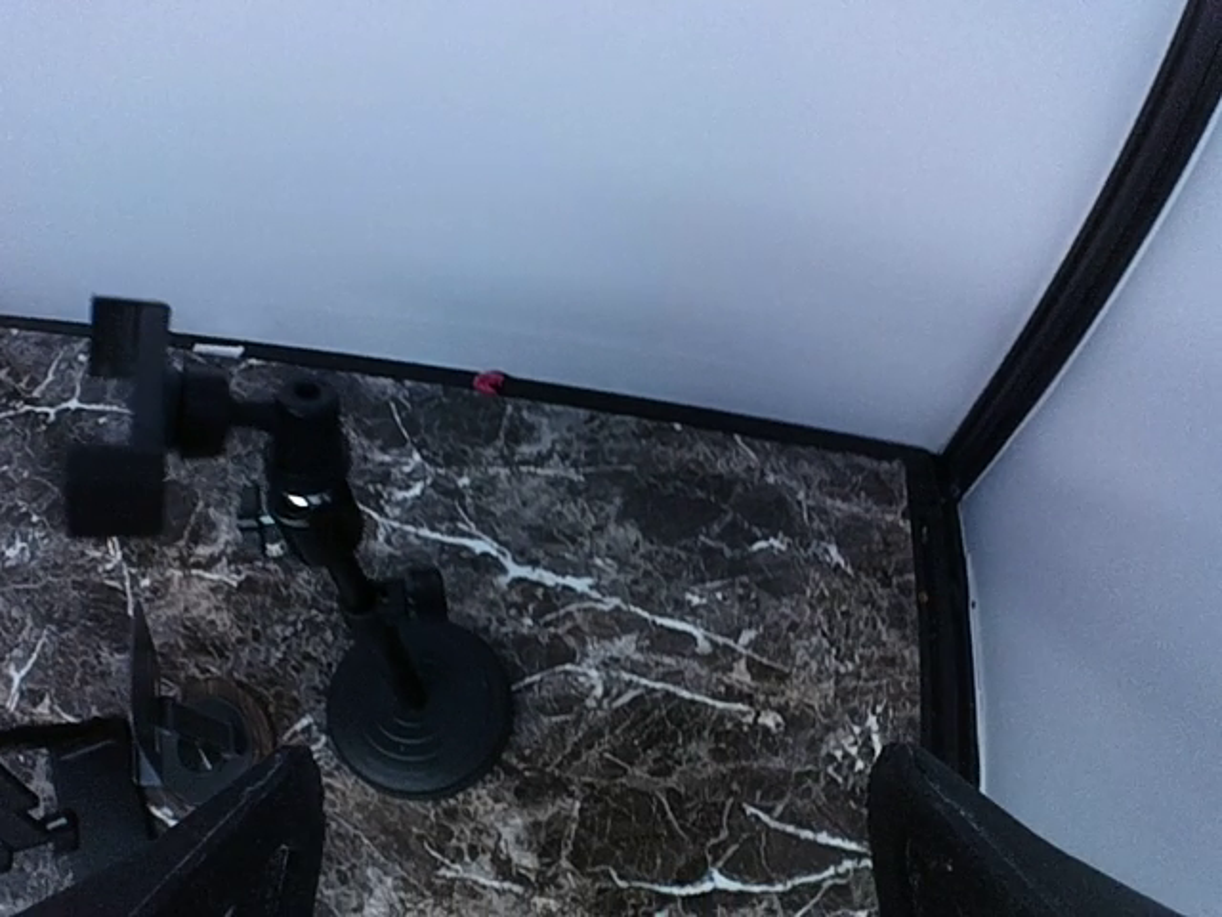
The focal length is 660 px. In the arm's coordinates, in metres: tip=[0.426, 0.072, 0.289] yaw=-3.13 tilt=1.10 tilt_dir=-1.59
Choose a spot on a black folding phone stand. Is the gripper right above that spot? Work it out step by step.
Black folding phone stand: pixel (417, 698)
Going straight down, the gripper lands at: (567, 865)
Offset right in the picture: about -0.083 m
Offset up in the picture: about 0.085 m
Picture right, in the arm's axes = (cos(yaw), sin(yaw)) = (cos(-3.13), sin(-3.13)) = (-1.000, -0.012)
Picture up, in the arm's axes = (-sin(yaw), cos(yaw)) = (0.012, -1.000)
Move = offset right * picture right + offset up * picture up = -0.083 * (-1.000, -0.012) + 0.085 * (0.012, -1.000) = (0.084, -0.084) m
Goal = tip + move = (0.426, 0.072) + (0.084, -0.084) = (0.510, -0.012) m
Length of the move = sqrt(0.084^2 + (-0.084)^2) = 0.119 m
Lined up (within 0.02 m)? 0.119 >= 0.02, so no
